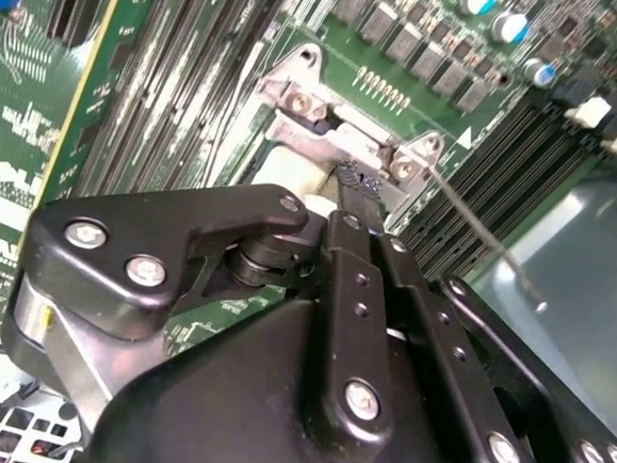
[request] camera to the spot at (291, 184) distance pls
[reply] 15.5 centimeters
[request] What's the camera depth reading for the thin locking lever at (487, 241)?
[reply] 18.1 centimeters
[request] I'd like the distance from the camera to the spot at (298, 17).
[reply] 13.2 centimeters
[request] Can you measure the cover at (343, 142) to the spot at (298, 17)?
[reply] 4.3 centimeters
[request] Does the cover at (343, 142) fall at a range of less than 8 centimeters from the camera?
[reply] no
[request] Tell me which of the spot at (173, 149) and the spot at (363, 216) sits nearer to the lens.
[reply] the spot at (363, 216)
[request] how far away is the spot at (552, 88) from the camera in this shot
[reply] 14.0 centimeters
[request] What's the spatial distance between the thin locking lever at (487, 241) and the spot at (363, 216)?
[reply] 7.9 centimeters
